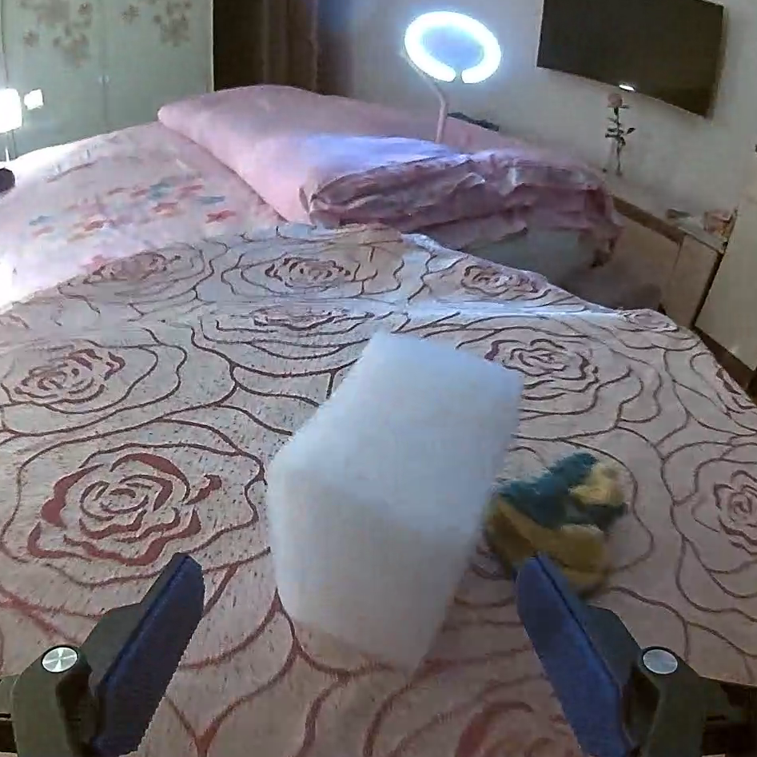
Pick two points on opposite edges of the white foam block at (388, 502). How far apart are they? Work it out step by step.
Physical span ≈ 4.4 cm
Endpoints: (271, 463), (480, 533)
Span in the image = √((480 − 271)² + (533 − 463)²) = 220 px
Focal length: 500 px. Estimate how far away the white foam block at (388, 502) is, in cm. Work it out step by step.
Depth = focal length × physical span / span in the image = 500 × 4.4 / 220 = 10.0 cm
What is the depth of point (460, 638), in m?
0.15
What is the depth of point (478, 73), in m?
0.83
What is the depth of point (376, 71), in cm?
280.1
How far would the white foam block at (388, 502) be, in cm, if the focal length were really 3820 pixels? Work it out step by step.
Depth = focal length × physical span / span in the image = 3820 × 4.4 / 220 = 76.4 cm
